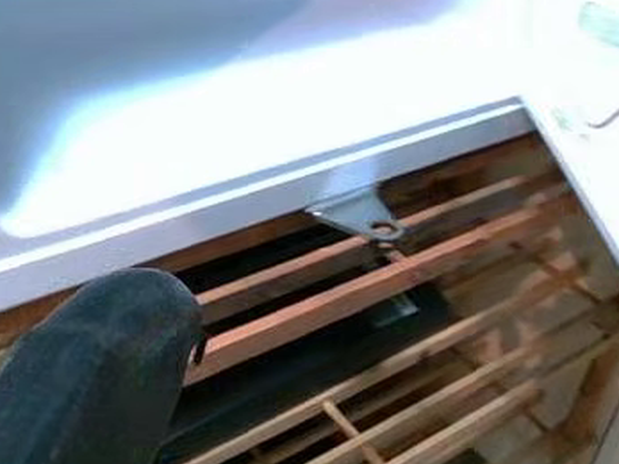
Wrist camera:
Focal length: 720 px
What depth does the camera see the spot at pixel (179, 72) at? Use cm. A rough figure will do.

40cm

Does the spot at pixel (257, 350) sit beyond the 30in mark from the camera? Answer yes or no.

No

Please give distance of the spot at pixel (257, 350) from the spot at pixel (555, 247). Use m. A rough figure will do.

0.34m

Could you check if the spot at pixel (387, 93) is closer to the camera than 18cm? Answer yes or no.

No

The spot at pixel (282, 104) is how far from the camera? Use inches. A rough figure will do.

16in

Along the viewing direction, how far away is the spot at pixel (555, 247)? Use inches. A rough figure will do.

23in

